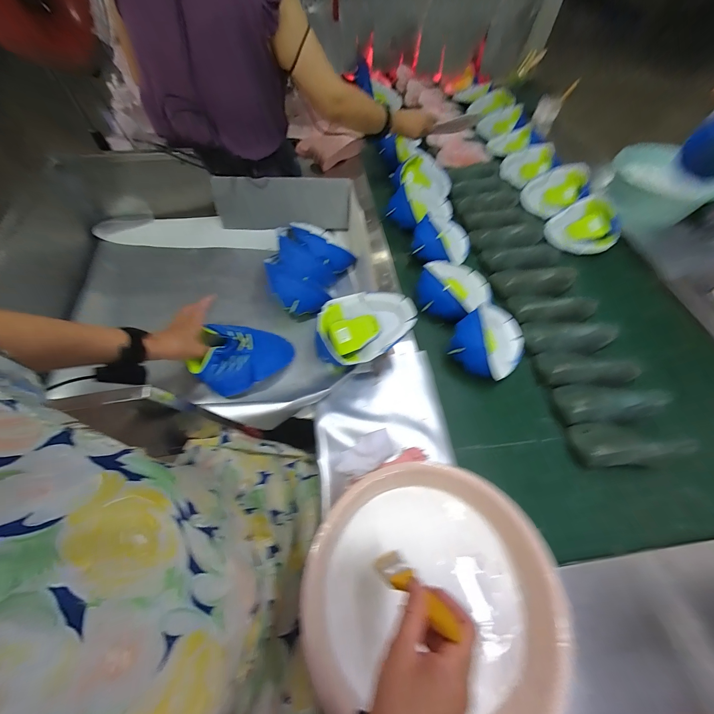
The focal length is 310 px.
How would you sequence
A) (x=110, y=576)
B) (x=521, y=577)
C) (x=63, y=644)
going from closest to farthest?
(x=63, y=644), (x=110, y=576), (x=521, y=577)

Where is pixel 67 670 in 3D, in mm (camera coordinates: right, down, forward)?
(-147, 159, 154)

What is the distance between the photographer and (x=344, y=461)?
551mm

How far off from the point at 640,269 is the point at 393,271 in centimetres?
71.6

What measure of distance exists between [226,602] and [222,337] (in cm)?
43.9

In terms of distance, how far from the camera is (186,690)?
0.664ft

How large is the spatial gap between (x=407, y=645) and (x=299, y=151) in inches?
56.03

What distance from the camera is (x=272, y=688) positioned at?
1.295 feet

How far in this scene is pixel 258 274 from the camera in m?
0.823

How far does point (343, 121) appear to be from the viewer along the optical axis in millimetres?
883

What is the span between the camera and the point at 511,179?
116.9cm

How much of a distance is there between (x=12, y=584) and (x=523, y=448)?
2.300 feet

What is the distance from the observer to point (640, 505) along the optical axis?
1.872 ft

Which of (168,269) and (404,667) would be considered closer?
(404,667)

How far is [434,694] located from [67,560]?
27.6 cm

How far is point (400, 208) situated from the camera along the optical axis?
96.7 centimetres

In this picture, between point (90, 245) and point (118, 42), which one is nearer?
point (90, 245)

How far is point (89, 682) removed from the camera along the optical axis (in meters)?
0.160

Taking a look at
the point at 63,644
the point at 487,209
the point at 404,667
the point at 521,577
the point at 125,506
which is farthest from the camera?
the point at 487,209

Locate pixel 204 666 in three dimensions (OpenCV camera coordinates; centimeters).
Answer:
(-11.0, 22.5, 22.1)

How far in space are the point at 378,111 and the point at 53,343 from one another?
3.084ft

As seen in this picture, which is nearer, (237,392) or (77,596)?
(77,596)

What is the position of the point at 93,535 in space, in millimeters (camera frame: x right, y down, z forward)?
(-172, 117, 199)
